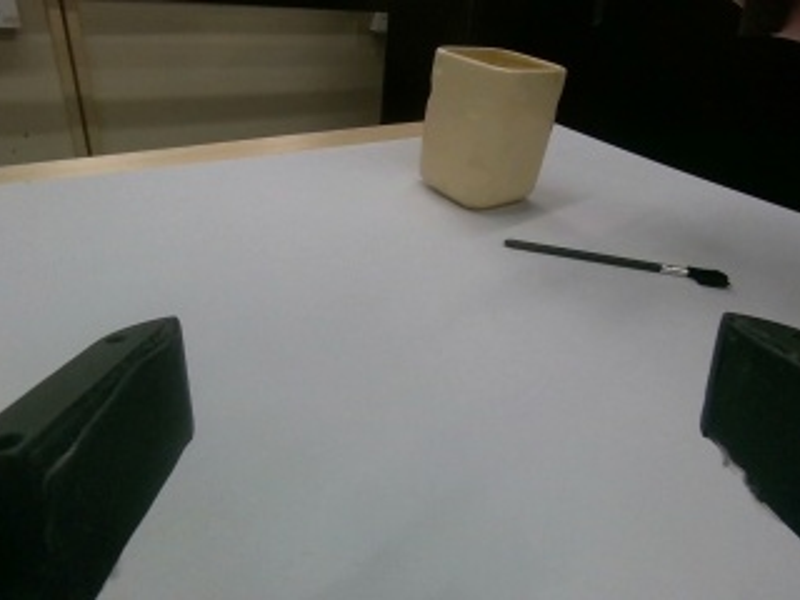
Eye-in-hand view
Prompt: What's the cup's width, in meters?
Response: 0.097

